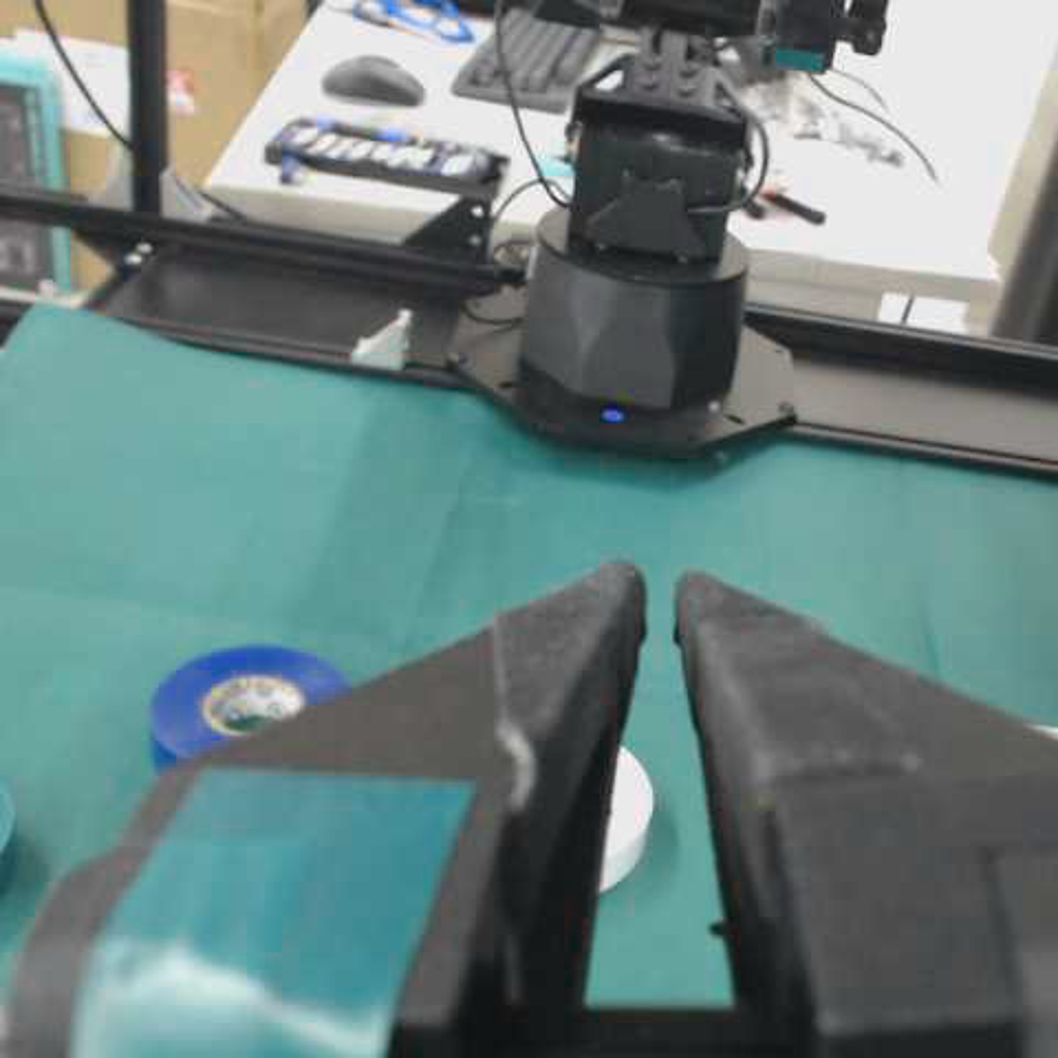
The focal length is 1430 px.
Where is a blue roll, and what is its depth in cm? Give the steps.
Location: (195, 691)
Opposite edges: (150, 725), (317, 656)
Span in the image = √((317 - 150)² + (725 - 656)²) = 181 px
True span ≈ 7.0 cm
Distance from the camera = focal length · true span / span in the image = 1430 · 7.0 / 181 = 55.3 cm
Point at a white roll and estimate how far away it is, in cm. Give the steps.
Location: (631, 807)
Opposite edges: (620, 883), (639, 763)
Span in the image = √((639 - 620)² + (883 - 763)²) = 121 px
True span ≈ 4.7 cm
Distance from the camera = focal length · true span / span in the image = 1430 · 4.7 / 121 = 55.5 cm
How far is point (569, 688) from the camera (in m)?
0.108
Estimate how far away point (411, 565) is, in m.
0.665
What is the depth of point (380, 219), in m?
1.051
